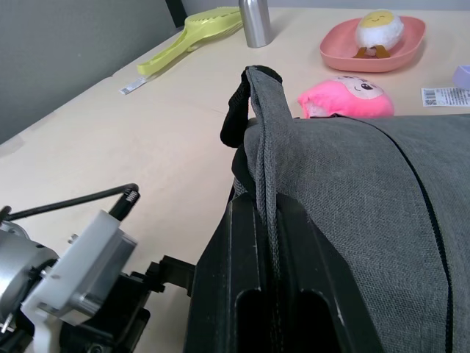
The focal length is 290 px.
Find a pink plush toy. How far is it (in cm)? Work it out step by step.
Location: (345, 95)
Endpoints: (298, 97), (388, 96)
Span in pixels = √((388 − 298)² + (97 − 96)²) = 90 px
Physical span ≈ 10.0 cm
Depth = focal length × physical span ÷ span in pixels = 290 × 10.0 ÷ 90 = 32.2 cm
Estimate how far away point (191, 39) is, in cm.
63.8
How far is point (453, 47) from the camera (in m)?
0.408
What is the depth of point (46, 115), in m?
0.671
